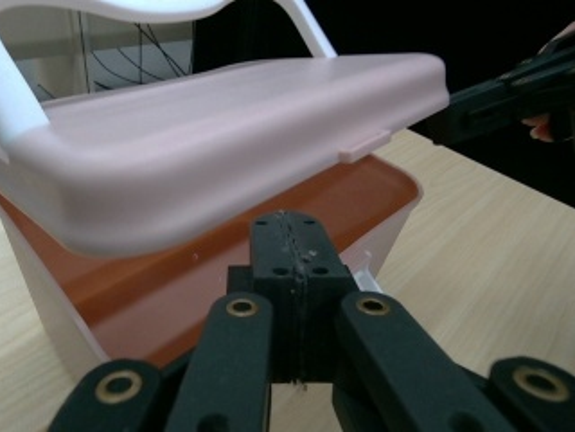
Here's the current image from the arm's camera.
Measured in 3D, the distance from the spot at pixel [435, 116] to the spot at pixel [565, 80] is 2.6 in.
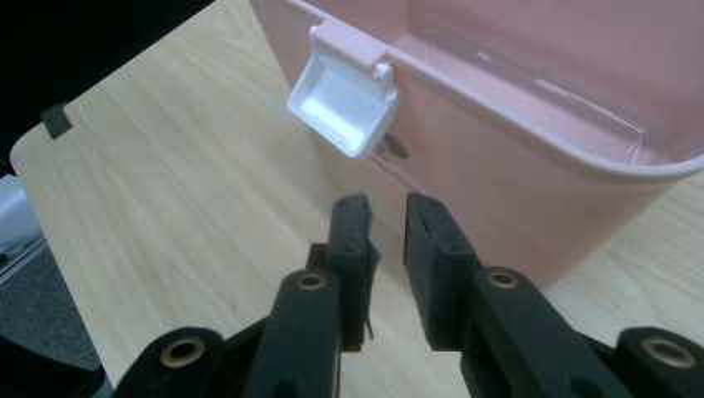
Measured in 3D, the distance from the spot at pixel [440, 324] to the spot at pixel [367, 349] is 5.5 in.
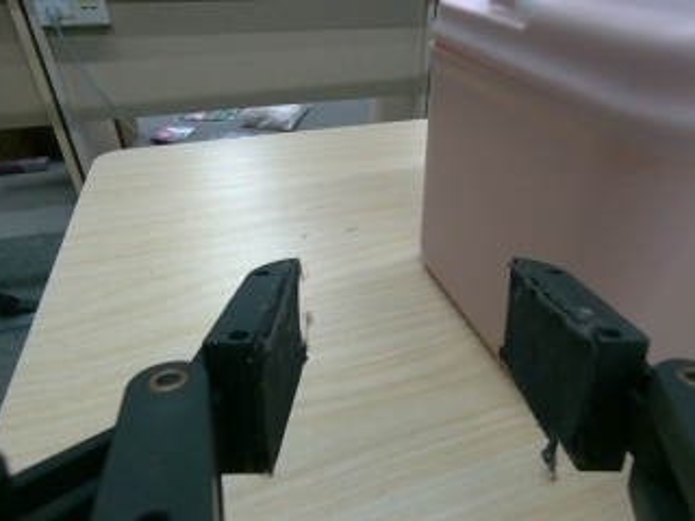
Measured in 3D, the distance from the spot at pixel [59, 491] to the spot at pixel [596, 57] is 6.4 in.
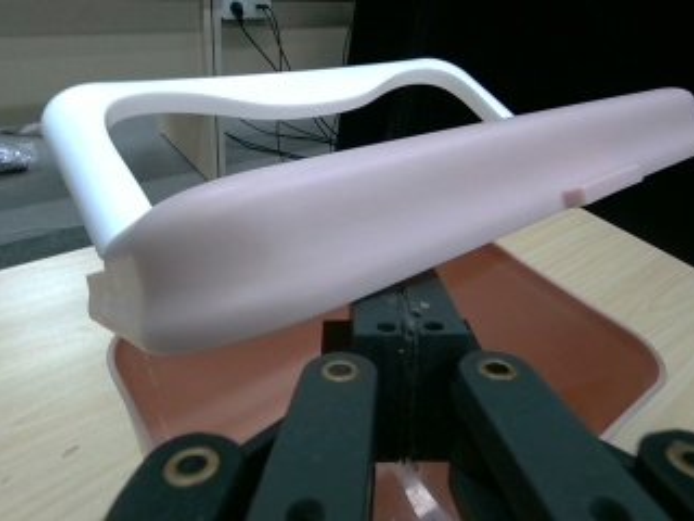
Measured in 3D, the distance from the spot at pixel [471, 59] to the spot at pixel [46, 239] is 52.8 in.
